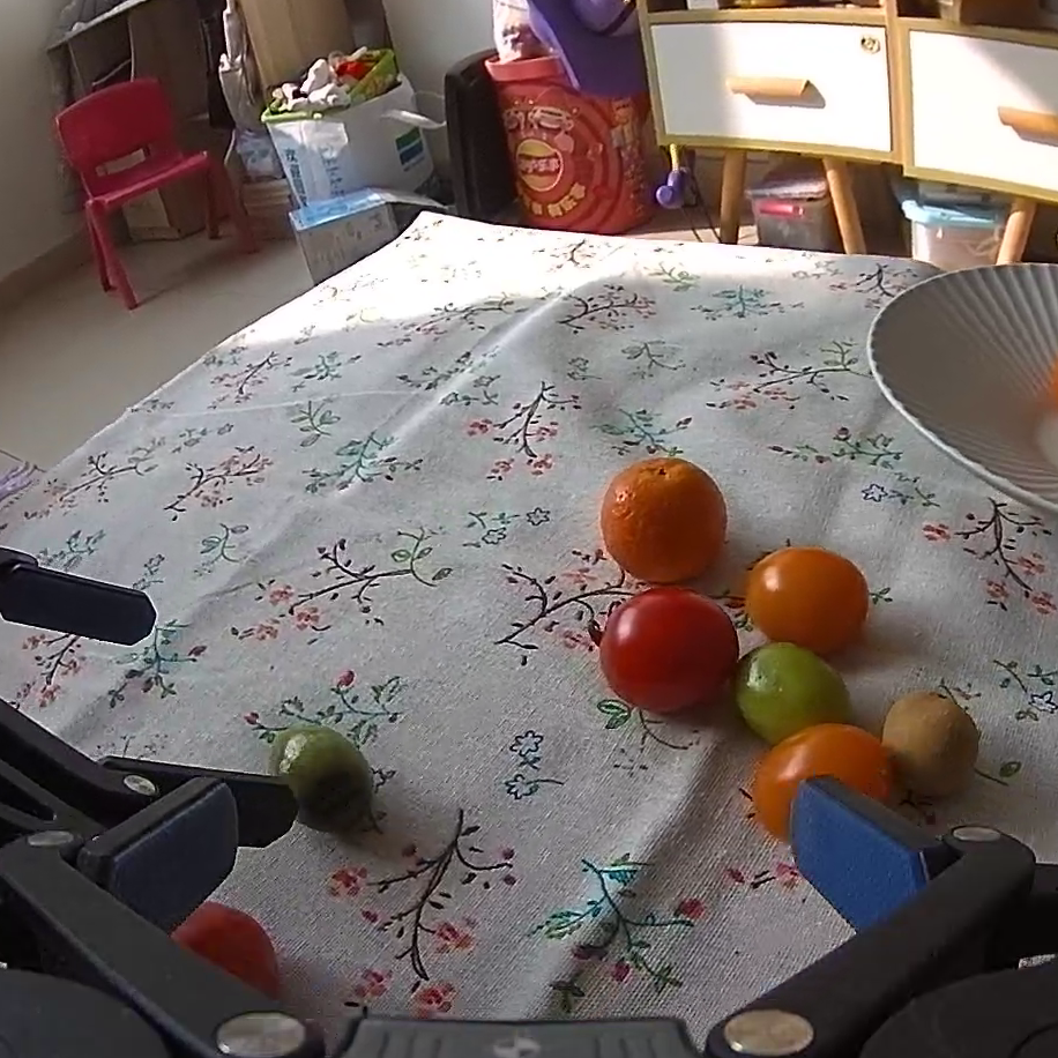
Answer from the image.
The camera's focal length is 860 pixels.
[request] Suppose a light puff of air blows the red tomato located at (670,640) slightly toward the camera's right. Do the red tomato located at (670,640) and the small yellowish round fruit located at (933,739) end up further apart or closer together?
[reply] closer together
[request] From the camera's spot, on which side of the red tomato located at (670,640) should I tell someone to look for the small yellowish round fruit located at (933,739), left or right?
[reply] right
